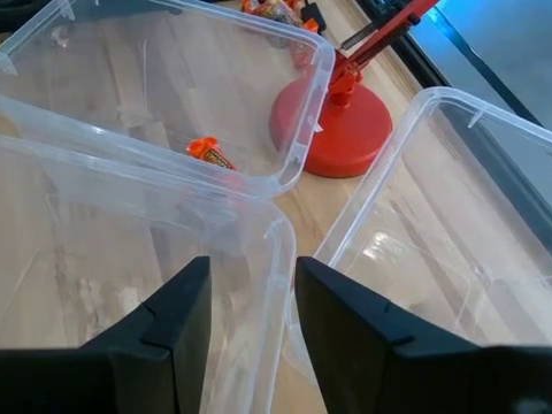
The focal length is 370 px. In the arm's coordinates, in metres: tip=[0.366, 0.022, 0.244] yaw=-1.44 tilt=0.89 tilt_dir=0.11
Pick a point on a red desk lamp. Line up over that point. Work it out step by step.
Red desk lamp: pixel (355, 122)
Where the gripper would land: (227, 374)
Gap right in the image ≈ 0.154 m
Gap up in the image ≈ 0.274 m
Image right, in the arm's axes = (cos(yaw), sin(yaw)) = (cos(-1.44), sin(-1.44)) = (0.130, -0.991)
Image up, in the arm's axes = (-sin(yaw), cos(yaw)) = (0.991, 0.130)
Move = gap right · image right + gap up · image up = 0.154 · (0.130, -0.991) + 0.274 · (0.991, 0.130) = (0.292, -0.117) m
Goal = tip + move = (0.366, 0.022) + (0.292, -0.117) = (0.658, -0.095) m
Distance to move = √(0.292² + (-0.117)²) = 0.315 m
Lined up before moving (within 0.02 m)? 0.315 ≥ 0.02, so no
